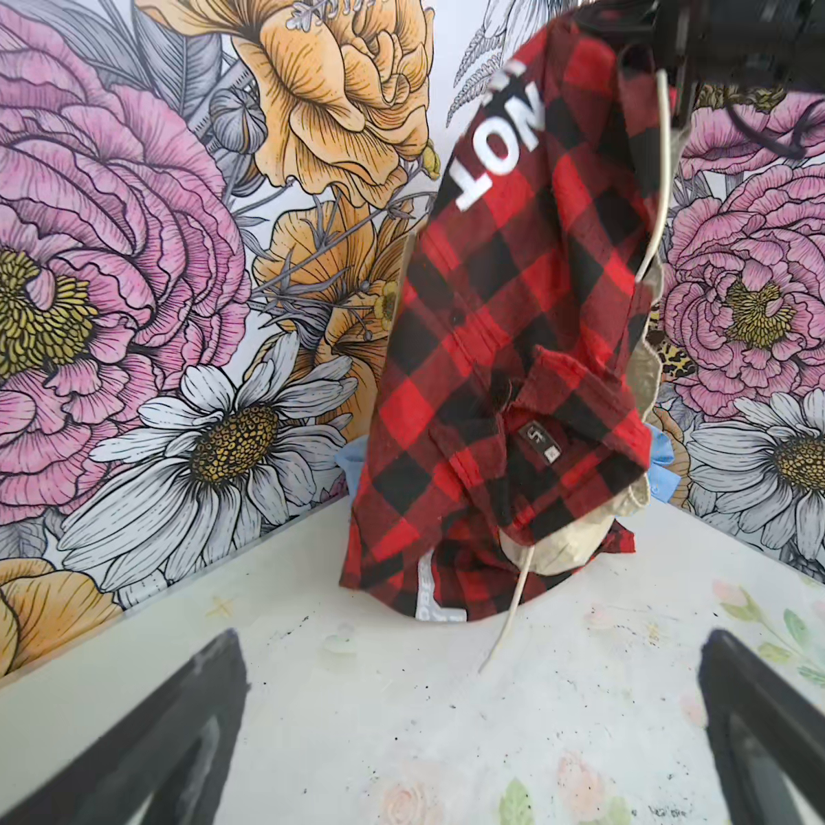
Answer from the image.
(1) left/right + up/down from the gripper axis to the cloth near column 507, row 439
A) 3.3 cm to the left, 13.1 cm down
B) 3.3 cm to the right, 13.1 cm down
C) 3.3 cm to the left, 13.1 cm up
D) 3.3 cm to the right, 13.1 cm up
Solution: B) 3.3 cm to the right, 13.1 cm down
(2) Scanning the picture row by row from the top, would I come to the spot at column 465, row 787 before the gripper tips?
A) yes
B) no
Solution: B) no
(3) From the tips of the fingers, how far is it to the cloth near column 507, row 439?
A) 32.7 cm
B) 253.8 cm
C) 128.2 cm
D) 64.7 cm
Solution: A) 32.7 cm
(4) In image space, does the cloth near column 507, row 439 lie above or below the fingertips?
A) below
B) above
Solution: B) above
